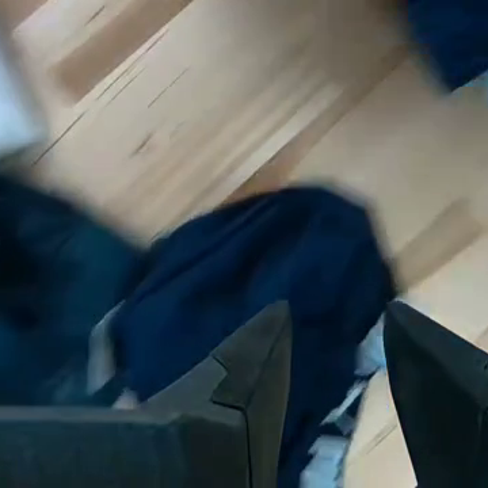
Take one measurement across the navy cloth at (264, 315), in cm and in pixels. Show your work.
Real size ≈ 12.4 cm
Edges: (152, 254), (354, 365)
Size in the image = √((354 - 152)² + (365 - 254)²) = 230 px
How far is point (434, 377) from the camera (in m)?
0.075
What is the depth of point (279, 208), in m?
0.227
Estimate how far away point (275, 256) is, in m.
0.210
